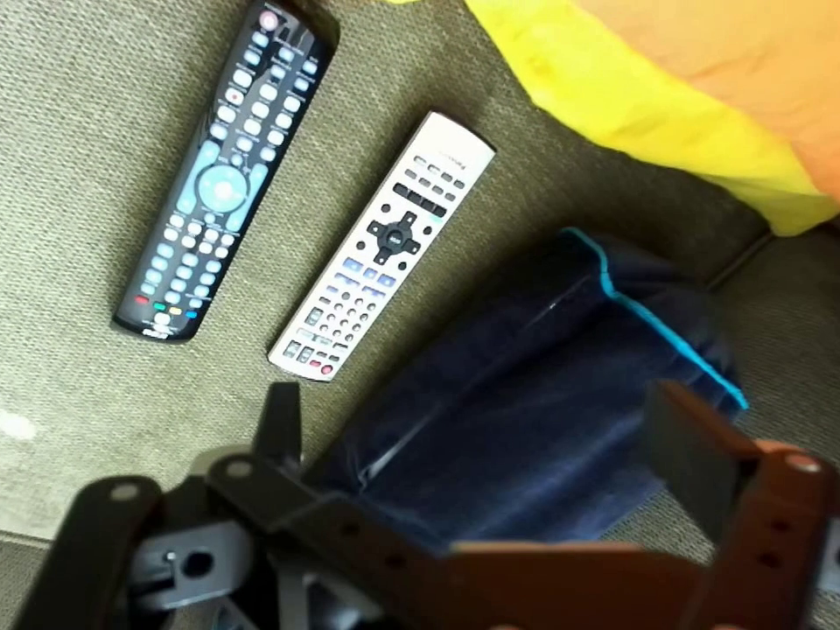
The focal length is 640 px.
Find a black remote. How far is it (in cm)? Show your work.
Pixel: (220, 185)
Edge pixels: (187, 152), (266, 187)
Apparent size = √((266 - 187)² + (187 - 152)²) = 86 px
True size ≈ 4.4 cm
Distance from the camera = focal length × true size / apparent size = 640 × 4.4 / 86 = 32.7 cm
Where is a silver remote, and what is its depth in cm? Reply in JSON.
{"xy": [381, 249], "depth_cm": 39.4}
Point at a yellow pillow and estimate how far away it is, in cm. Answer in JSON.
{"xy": [622, 87], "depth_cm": 35.2}
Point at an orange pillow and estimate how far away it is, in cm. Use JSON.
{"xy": [797, 52], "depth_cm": 22.8}
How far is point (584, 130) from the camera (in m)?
0.37
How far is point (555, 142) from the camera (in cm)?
41.2
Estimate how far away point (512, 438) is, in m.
0.39
